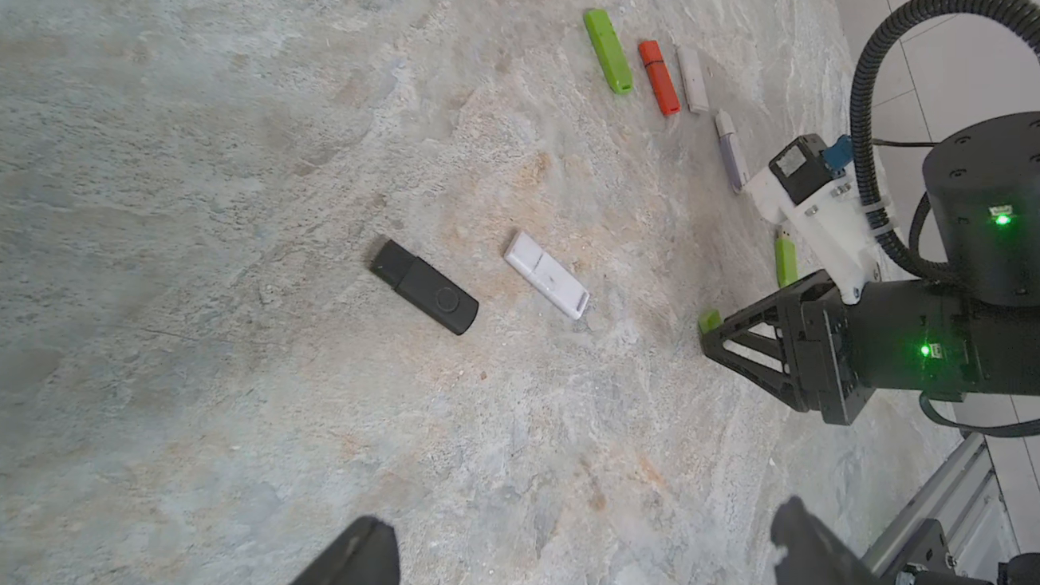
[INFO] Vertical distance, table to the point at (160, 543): 0 millimeters
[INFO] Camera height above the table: 239 millimeters
